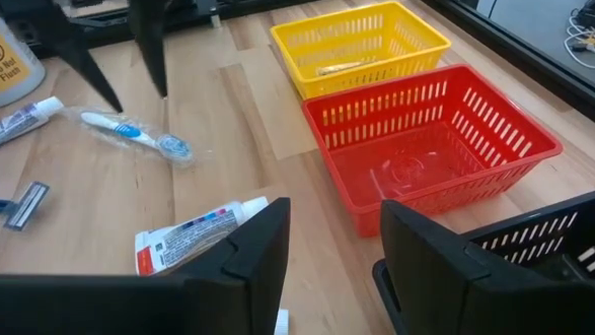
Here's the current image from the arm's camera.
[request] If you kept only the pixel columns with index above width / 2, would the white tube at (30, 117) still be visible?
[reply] no
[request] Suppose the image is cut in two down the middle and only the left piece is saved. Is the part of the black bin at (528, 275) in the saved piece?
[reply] no
